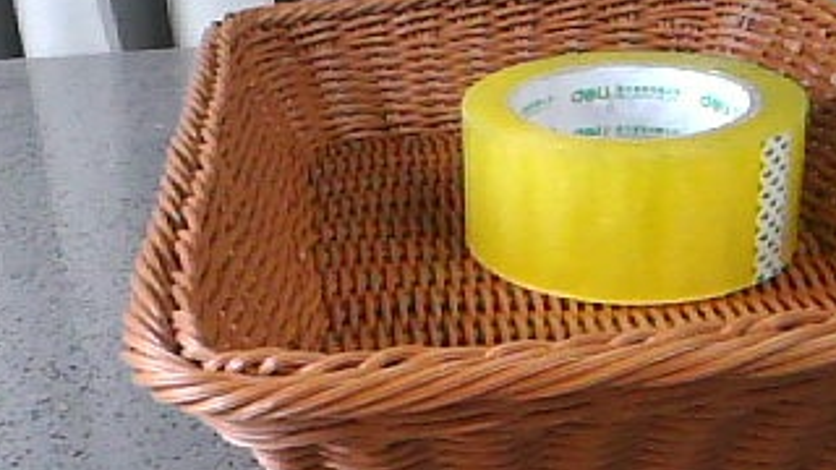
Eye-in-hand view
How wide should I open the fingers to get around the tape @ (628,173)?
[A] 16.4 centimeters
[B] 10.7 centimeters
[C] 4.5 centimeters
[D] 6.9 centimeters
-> B
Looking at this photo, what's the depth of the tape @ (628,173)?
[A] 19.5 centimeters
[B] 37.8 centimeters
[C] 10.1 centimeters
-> B
